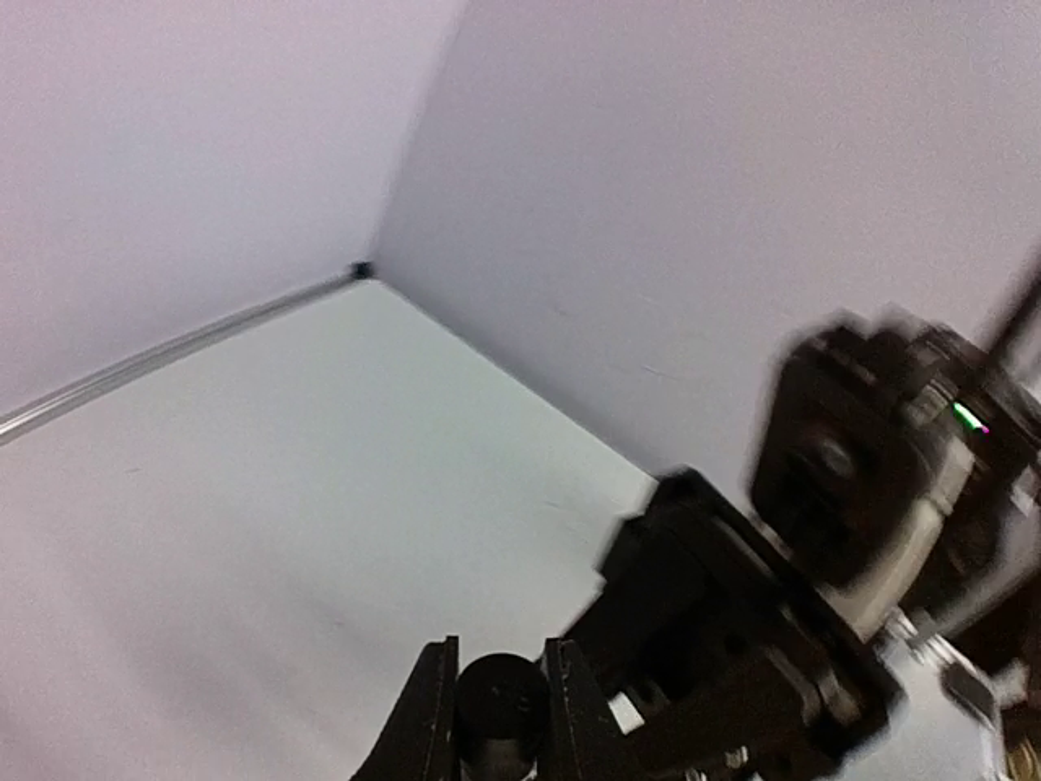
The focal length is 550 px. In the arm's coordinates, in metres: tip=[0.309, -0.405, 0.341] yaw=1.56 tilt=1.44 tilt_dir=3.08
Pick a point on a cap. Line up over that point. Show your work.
Cap: pixel (496, 700)
Where the gripper would land: below the image
Gap right in the image ~ -0.007 m
Gap up in the image ~ -0.015 m, ignoring height (the point only appears above the landing spot because of the viewpoint)
Image right, in the arm's axes = (cos(yaw), sin(yaw)) = (cos(1.56), sin(1.56)) = (0.011, 1.000)
Image up, in the arm's axes = (-sin(yaw), cos(yaw)) = (-1.000, 0.011)
Move = gap right * image right + gap up * image up = -0.007 * (0.011, 1.000) + (-0.015) * (-1.000, 0.011) = (0.015, -0.007) m
Goal = tip + move = (0.309, -0.405) + (0.015, -0.007) = (0.324, -0.412) m
Length of the move = sqrt(0.015**2 + (-0.007)**2) = 0.017 m
Already lined up (within 0.02 m)? 0.017 < 0.02, so yes
